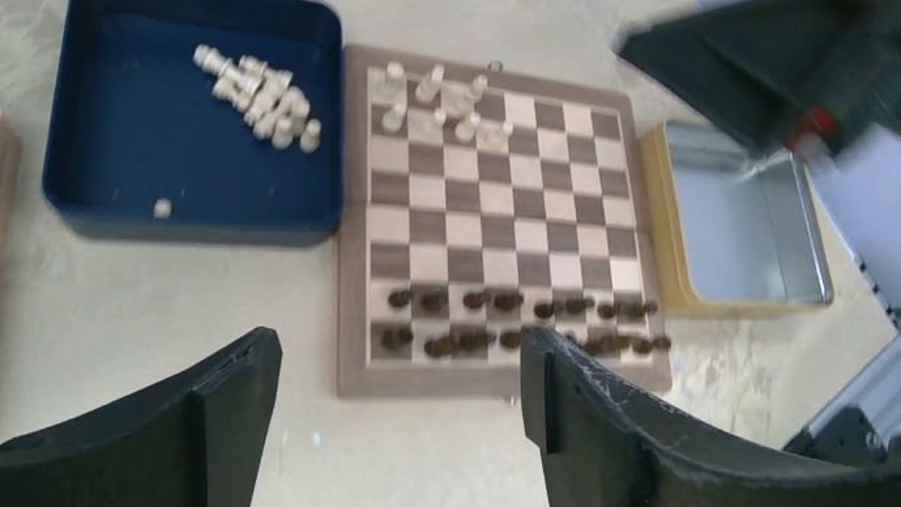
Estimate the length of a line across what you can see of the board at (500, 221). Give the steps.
True span ≈ 28.5 cm
Opposite edges: (500, 71), (500, 395)
Span in pixels = 395 - 71 = 324 px
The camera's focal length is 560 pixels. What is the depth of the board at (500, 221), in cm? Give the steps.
Distance from the camera = focal length * true span / span in pixels = 560 * 28.5 / 324 = 49.3 cm
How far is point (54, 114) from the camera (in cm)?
34.2
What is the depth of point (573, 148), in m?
0.52
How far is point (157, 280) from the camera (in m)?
0.39
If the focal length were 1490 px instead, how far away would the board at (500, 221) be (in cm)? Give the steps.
Distance from the camera = focal length * true span / span in pixels = 1490 * 28.5 / 324 = 131.1 cm
